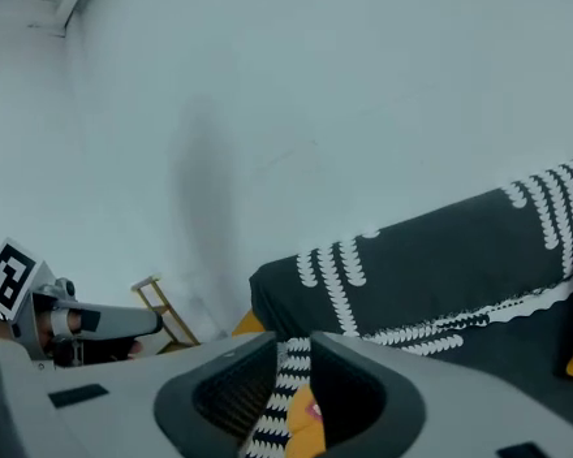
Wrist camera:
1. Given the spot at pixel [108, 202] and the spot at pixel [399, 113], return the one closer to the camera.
The spot at pixel [399, 113] is nearer the lens.
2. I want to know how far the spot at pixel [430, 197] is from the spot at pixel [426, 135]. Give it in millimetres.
I'd say 159mm.
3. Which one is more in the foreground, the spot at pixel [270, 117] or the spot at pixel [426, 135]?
The closer one is the spot at pixel [426, 135].
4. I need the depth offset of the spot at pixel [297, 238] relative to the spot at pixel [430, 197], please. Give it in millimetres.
Approximately 160mm.
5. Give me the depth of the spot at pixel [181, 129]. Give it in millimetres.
The depth is 619mm.
